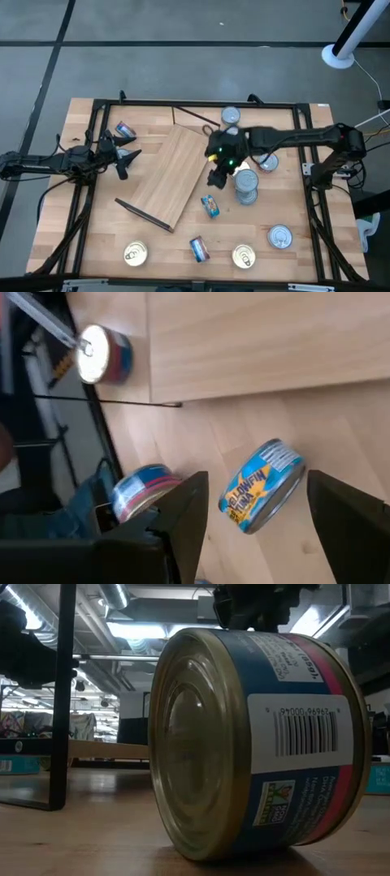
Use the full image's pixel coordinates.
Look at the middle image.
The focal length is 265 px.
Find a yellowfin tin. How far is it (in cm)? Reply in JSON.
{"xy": [260, 484], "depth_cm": 20.1}
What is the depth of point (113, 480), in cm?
41.8
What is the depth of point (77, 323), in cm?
46.9
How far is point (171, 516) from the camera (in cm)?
6.8
